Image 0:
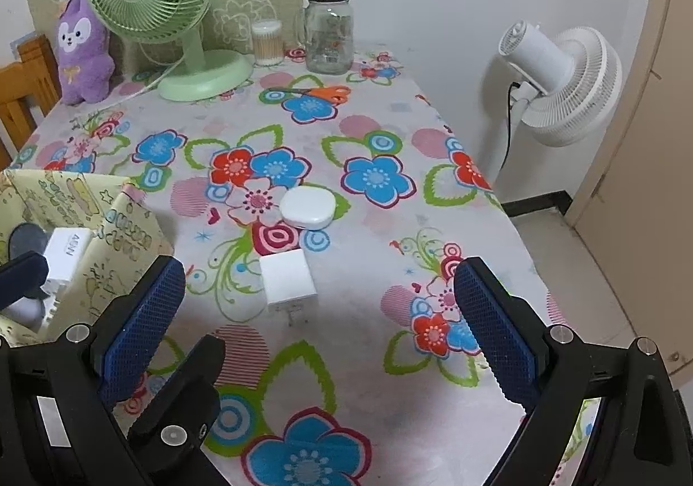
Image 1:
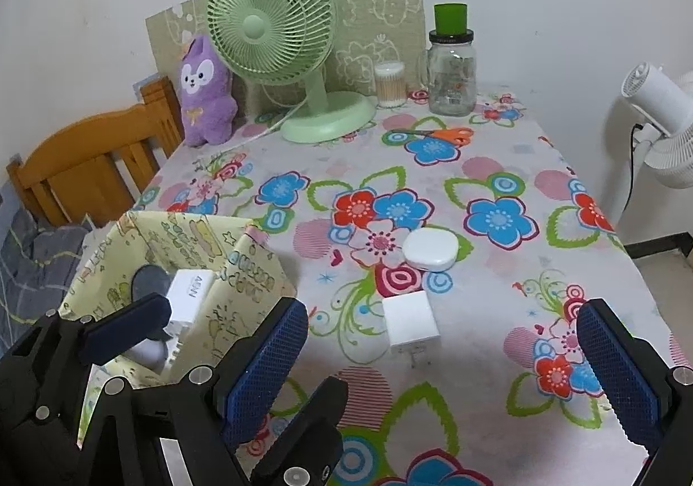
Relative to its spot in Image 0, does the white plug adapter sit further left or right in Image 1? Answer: right
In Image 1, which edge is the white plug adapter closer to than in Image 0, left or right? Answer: right
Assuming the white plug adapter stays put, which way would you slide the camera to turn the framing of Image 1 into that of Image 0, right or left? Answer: right
